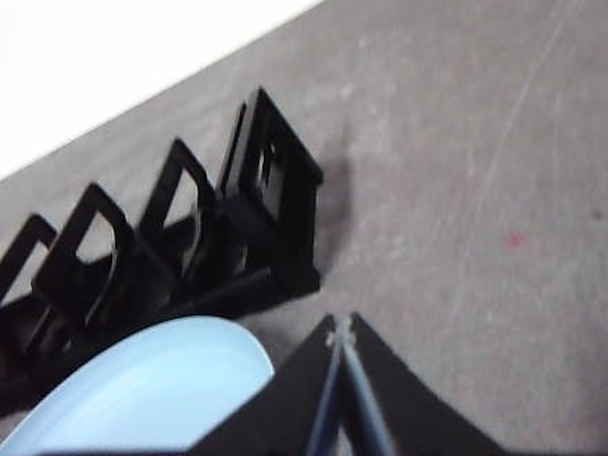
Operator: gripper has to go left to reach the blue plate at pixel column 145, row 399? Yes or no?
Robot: yes
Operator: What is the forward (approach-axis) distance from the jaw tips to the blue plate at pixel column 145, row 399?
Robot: Looks like 159 mm.
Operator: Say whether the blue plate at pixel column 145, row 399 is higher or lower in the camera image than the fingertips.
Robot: In the camera image, the blue plate at pixel column 145, row 399 appears lower than the fingertips.
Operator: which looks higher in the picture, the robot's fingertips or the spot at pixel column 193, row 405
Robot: In the picture, the robot's fingertips appear higher than the spot at pixel column 193, row 405.
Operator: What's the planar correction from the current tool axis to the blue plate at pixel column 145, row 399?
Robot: It's 104 mm left and 142 mm down in the gripper's frame.
